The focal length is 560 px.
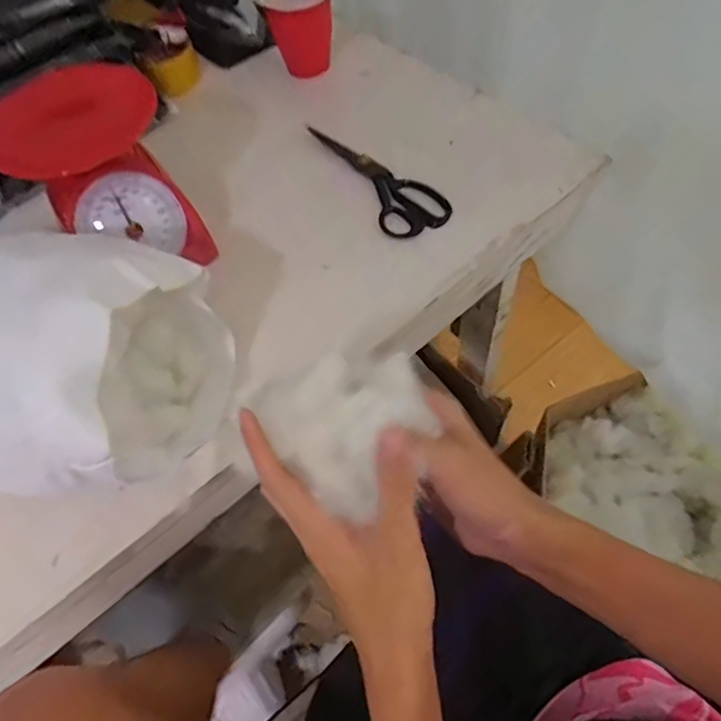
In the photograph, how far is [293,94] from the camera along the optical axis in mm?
826

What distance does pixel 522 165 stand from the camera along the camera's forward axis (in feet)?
2.082

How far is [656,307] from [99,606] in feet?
2.662

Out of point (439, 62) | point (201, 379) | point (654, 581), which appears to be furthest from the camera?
point (439, 62)

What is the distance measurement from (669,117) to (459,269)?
283mm

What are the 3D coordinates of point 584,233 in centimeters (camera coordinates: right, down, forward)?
(34.7, -19.7, 87.2)

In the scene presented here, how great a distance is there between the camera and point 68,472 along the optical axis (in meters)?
0.396

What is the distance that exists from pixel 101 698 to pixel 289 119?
66.2 centimetres

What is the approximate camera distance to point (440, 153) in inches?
28.14

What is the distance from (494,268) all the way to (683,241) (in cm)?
27.9

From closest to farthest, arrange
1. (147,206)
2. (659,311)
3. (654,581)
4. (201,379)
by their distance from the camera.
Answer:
(654,581) < (201,379) < (147,206) < (659,311)

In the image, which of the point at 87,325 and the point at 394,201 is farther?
the point at 394,201

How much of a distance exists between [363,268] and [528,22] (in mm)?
548

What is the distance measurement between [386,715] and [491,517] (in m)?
0.112

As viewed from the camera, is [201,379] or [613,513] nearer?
[201,379]

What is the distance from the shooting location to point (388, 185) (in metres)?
0.659

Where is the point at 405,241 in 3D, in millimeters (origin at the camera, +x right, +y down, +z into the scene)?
(51, -133, 627)

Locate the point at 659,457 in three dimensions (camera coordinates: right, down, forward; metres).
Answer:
(0.492, 0.159, 0.927)

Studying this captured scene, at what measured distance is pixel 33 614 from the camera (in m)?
0.441

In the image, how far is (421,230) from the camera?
632 millimetres

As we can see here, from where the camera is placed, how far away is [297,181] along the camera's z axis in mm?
678

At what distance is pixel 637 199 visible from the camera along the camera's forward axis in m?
0.744

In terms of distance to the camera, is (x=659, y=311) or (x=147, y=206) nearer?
(x=147, y=206)
